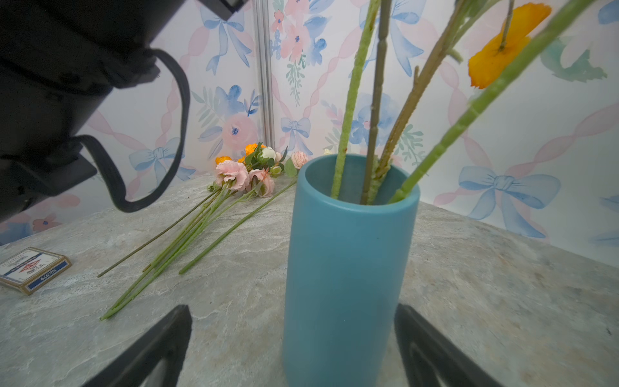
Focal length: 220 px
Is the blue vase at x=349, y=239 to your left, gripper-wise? Nope.
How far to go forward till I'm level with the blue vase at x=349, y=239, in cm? 2.8 cm.
